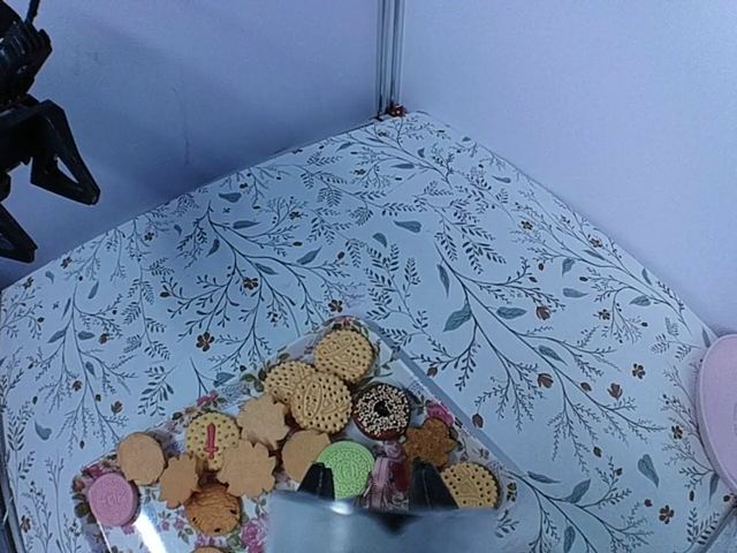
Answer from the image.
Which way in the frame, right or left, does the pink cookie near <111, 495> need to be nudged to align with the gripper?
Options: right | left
right
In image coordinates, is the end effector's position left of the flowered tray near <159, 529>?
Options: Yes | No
No
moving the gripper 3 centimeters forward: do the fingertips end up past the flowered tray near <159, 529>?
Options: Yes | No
No
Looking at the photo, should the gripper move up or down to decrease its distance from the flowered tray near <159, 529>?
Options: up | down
down
